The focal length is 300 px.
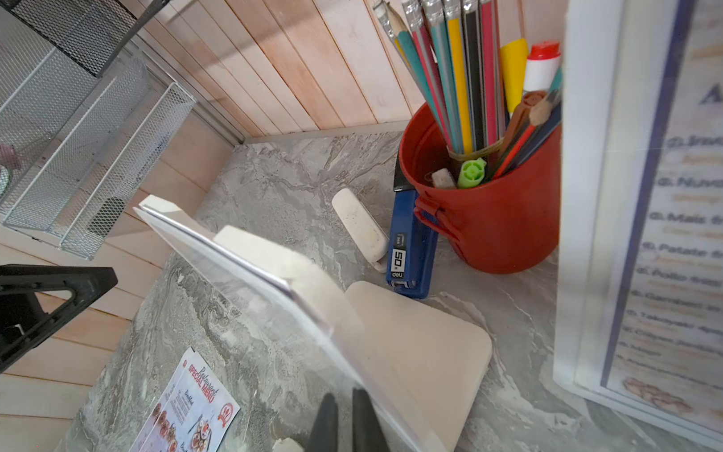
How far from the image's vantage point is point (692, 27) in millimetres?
73

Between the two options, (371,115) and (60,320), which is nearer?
(60,320)

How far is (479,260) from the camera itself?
0.824 feet

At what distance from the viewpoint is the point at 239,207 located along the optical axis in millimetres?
571

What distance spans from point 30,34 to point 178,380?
0.512 m

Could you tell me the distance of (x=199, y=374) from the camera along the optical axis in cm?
40.1

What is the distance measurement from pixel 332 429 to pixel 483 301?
21.4 cm

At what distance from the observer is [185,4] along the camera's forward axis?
467mm

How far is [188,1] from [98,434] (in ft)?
2.188

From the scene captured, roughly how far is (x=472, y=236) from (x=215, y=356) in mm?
377

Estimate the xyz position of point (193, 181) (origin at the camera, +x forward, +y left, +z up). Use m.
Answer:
(0.670, 0.386, 0.093)

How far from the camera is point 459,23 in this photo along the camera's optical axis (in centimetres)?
16.5

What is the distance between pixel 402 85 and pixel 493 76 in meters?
0.247

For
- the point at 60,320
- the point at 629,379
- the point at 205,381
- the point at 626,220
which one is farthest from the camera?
the point at 205,381

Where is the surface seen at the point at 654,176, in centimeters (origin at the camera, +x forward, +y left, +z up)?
(9.6, -8.8, 1.4)

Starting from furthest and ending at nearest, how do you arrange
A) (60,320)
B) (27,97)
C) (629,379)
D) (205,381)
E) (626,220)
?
1. (27,97)
2. (205,381)
3. (60,320)
4. (629,379)
5. (626,220)

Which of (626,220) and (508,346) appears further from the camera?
(508,346)

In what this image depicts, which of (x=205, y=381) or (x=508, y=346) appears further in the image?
(x=205, y=381)

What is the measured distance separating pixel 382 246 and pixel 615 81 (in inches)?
8.75

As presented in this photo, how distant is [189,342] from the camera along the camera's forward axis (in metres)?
0.453

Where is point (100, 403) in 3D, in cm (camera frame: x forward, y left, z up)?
(50.6, 47.5, -30.1)

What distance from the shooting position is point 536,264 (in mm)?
248

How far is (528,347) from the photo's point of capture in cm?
22.4
